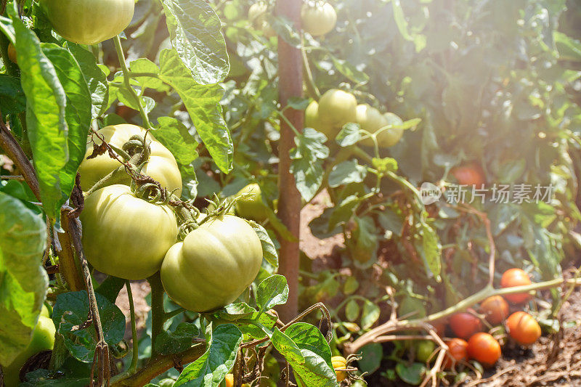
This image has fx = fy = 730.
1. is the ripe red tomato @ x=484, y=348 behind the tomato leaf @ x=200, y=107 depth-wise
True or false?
True.
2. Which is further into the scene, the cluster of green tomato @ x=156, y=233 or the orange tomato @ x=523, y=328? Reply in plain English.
Between the cluster of green tomato @ x=156, y=233 and the orange tomato @ x=523, y=328, the greater distance from the camera belongs to the orange tomato.
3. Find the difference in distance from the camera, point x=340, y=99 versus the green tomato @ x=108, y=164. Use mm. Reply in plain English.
The extra depth of point x=340, y=99 over the green tomato @ x=108, y=164 is 503 mm.
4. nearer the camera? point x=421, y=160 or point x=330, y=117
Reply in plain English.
When point x=421, y=160 and point x=330, y=117 are compared by distance to the camera, the closer is point x=330, y=117.
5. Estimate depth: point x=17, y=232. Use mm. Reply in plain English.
Point x=17, y=232 sits 408 mm from the camera.
